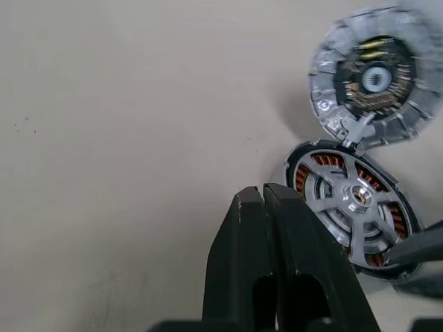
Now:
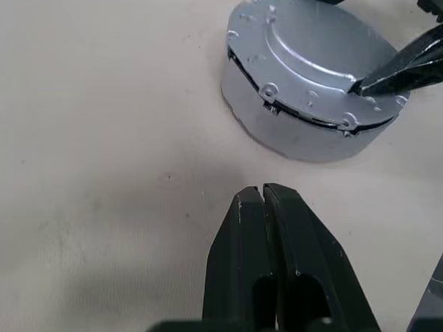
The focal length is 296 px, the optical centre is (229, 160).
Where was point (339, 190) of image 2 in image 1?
hidden
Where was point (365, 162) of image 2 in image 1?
[383, 302]
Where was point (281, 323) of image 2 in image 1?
on the gripper
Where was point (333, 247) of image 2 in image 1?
on the gripper
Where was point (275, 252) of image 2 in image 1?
on the gripper
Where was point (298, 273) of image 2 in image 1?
on the gripper
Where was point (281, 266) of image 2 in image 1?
on the gripper
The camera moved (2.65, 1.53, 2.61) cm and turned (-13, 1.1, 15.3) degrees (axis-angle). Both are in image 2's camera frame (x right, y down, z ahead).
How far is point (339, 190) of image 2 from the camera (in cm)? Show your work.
Same point in image 1: hidden, so can't triangulate
Depth by eye ≈ 13.6 cm
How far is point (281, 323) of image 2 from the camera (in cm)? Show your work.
Same point in image 1: it moves with the camera, so can't triangulate
Depth by eye ≈ 6.4 cm
